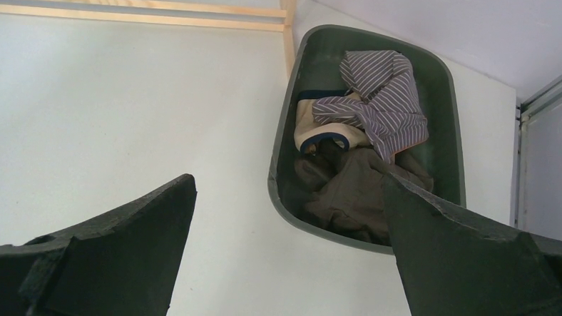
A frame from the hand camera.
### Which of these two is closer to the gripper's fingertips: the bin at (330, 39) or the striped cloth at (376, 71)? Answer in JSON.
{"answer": "striped cloth"}

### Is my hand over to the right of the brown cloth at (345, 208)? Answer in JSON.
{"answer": false}

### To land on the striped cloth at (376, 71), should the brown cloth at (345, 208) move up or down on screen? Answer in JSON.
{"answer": "up"}

